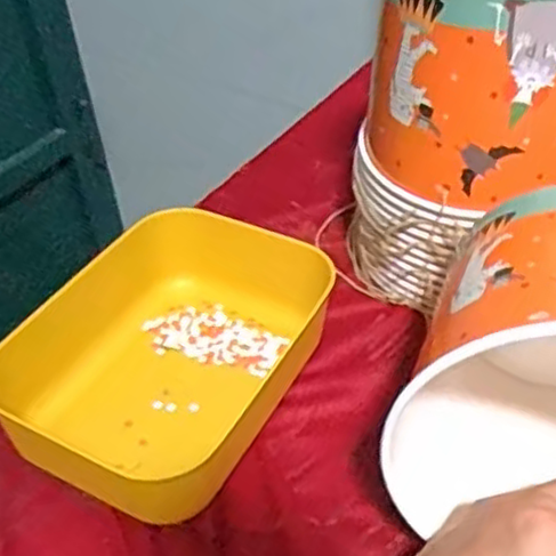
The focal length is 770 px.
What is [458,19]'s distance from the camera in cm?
38.5

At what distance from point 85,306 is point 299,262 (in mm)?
137

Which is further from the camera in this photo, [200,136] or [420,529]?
[200,136]

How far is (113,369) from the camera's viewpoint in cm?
48.8

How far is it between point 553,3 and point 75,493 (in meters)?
0.344

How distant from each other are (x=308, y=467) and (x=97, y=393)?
0.140m

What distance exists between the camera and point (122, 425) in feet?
1.461

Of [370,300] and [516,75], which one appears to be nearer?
[516,75]

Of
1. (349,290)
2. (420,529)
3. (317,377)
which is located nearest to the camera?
(420,529)

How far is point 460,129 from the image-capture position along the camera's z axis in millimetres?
415

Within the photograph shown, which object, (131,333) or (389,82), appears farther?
(131,333)

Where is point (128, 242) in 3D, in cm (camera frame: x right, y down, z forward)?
(-9.7, -2.3, 49.3)

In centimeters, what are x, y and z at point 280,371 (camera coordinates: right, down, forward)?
(0.1, 5.0, 41.2)

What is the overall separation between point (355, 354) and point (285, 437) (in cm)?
7.6

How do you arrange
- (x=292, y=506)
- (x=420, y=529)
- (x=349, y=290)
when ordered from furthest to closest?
(x=349, y=290) → (x=292, y=506) → (x=420, y=529)

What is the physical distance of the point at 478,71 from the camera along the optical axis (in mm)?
393

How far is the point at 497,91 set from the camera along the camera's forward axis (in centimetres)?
39.6

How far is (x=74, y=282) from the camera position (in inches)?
18.11

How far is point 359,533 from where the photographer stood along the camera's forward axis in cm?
39.4

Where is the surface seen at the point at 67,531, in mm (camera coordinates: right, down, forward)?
(-106, 128, 390)

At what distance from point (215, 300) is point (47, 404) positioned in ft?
0.427

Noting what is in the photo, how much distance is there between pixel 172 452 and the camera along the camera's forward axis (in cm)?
43.3

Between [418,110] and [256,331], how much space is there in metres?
0.176
